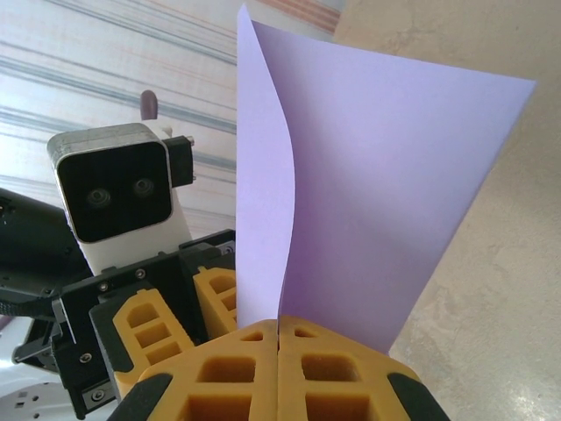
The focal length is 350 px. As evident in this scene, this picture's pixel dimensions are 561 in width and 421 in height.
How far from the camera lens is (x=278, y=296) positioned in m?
0.10

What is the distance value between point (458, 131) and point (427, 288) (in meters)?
0.25

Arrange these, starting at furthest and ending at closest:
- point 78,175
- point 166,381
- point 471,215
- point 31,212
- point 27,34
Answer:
point 27,34 > point 471,215 > point 31,212 > point 78,175 > point 166,381

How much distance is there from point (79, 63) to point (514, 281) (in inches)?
23.60

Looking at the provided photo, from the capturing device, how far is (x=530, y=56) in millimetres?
245

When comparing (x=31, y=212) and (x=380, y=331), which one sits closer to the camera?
(x=380, y=331)

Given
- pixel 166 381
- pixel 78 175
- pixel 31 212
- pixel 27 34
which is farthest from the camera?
pixel 27 34

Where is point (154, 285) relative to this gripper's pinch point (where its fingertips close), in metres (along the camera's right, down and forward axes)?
(-0.057, 0.001, 0.064)

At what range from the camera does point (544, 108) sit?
0.754 feet

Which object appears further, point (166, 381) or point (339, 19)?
point (339, 19)

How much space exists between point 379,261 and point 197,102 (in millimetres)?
549

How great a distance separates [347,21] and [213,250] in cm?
47.8

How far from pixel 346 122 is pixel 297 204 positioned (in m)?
0.02

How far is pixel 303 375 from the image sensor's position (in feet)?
0.21

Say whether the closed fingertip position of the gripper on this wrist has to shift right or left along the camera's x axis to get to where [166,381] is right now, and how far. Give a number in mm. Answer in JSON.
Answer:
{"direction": "left", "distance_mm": 21}

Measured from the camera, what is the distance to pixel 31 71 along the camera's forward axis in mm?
500

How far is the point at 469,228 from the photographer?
0.878 feet

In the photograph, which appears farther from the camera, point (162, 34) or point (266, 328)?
point (162, 34)

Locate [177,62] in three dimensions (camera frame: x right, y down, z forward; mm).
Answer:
(-160, -231, 544)

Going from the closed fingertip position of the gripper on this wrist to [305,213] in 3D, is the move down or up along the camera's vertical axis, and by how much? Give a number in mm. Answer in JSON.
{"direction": "up", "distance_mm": 33}

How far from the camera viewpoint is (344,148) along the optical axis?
8.4 cm

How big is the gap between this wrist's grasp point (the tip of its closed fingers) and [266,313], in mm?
7

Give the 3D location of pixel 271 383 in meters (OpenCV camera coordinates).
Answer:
(-0.001, 0.031, 0.061)

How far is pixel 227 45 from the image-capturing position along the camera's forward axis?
0.55 meters

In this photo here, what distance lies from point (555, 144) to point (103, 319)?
0.894 ft

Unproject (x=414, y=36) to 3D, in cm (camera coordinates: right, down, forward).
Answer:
(14.5, -18.4, 36.7)

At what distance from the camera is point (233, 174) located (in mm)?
654
